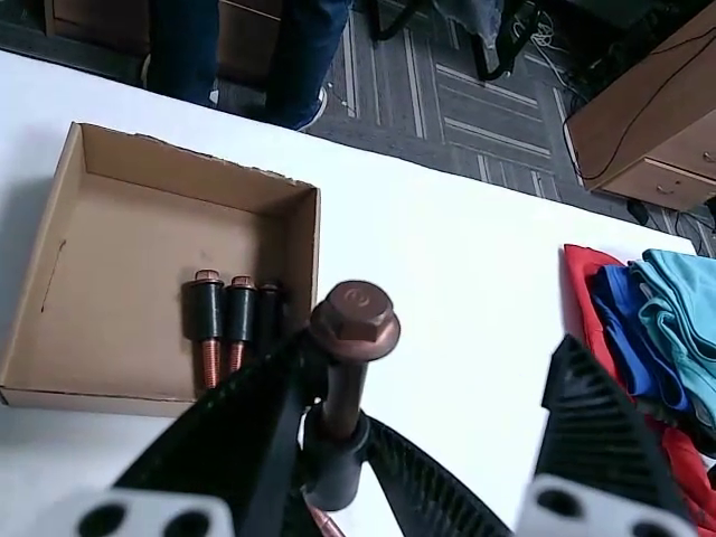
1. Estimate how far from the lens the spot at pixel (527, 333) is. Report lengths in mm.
Looks like 471 mm.
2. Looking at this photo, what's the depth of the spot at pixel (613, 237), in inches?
Around 23.3 in.
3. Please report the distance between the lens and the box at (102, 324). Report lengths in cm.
Maybe 31.2 cm.
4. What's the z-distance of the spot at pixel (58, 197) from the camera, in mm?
Around 284 mm.
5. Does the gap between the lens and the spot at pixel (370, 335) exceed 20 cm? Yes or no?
no
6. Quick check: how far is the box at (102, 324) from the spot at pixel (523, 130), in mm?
Estimated: 1888 mm.
